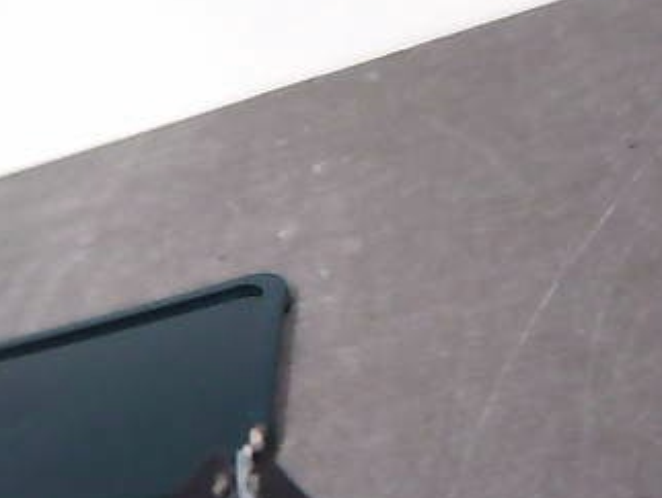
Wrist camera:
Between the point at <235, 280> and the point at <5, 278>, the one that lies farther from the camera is the point at <5, 278>.
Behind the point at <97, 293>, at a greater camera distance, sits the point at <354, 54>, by 22.6 cm.
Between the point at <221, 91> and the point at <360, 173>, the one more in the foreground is the point at <360, 173>.
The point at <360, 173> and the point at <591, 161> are 14.0 cm apart.
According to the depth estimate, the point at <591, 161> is 49.5 cm from the camera.
